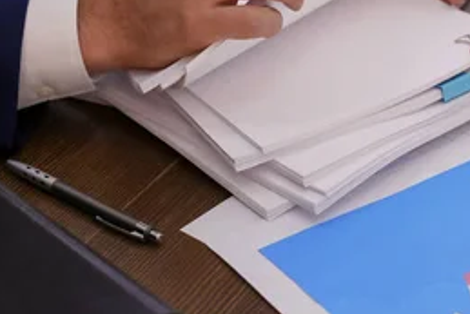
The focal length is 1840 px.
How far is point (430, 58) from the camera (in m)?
1.305
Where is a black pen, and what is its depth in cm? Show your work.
Pixel: (86, 204)
Edges: (8, 162), (160, 240)
Size in the image = √((160 − 8)² + (240 − 162)²) = 171 px
Physical size ≈ 11.3 cm
Distance from the camera = focal length × physical size ÷ size in the image = 1840 × 11.3 ÷ 171 = 121.6 cm
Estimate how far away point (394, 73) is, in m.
1.286
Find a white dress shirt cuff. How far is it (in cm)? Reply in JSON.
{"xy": [51, 48], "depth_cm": 126.7}
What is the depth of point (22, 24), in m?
1.273
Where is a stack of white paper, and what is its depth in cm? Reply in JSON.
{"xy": [313, 66], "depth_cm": 129.3}
